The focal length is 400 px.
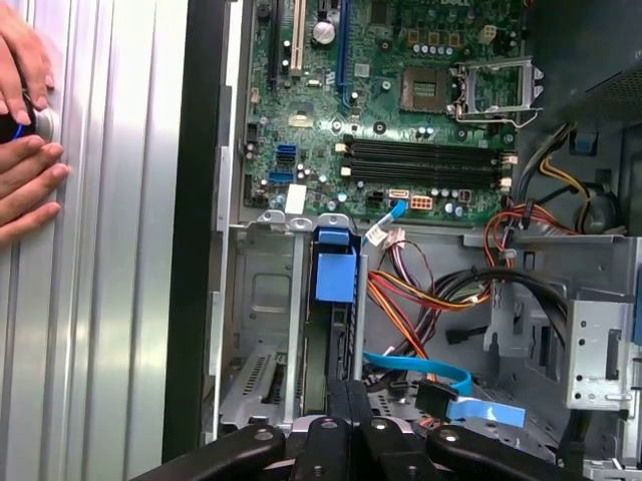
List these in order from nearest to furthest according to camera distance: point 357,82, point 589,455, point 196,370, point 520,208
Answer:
point 196,370, point 589,455, point 520,208, point 357,82

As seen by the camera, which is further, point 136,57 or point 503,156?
point 136,57

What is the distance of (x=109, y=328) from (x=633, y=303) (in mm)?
414

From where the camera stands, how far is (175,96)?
1.234 ft

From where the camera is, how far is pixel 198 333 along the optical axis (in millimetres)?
205

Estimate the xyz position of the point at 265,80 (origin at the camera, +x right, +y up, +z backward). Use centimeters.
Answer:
(-5.1, 15.0, -35.9)

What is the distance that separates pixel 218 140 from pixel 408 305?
0.807 feet

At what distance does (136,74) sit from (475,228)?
0.354m

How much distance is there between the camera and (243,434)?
10.4 centimetres

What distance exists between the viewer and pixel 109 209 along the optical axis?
1.239 feet

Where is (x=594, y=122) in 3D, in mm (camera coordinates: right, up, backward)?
(240, 108, -344)

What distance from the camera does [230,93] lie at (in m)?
0.209

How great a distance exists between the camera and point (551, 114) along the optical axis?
332 mm

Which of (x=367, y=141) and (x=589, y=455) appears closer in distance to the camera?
(x=589, y=455)

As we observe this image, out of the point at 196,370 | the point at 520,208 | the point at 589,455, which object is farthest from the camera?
the point at 520,208

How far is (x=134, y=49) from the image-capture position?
37.4 centimetres

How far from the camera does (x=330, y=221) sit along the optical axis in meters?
0.221

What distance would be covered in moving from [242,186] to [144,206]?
100mm

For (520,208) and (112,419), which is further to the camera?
(112,419)

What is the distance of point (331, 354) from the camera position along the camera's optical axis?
22.6 centimetres

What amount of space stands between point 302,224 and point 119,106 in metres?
0.268

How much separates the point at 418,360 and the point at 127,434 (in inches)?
11.82

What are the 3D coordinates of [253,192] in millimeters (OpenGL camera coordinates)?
(-62, 48, -361)
